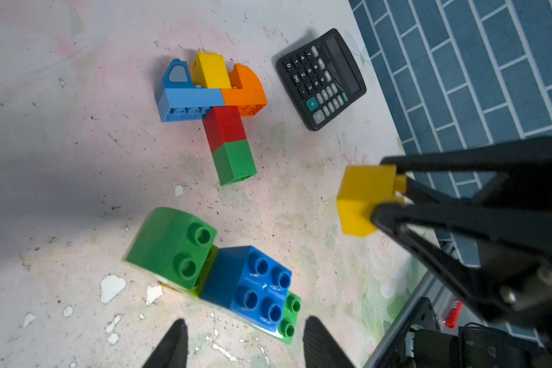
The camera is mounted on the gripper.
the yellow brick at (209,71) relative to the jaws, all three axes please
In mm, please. Left by 40 millimeters, then up by 70 millimeters, then forward by 226 millimeters
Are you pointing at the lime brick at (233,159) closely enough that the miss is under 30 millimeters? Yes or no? Yes
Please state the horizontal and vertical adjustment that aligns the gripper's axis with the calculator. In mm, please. Right by 122 millimeters, then up by 55 millimeters
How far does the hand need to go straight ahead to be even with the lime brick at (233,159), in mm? About 179 millimeters
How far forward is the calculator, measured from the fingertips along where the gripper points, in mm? About 363 millimeters
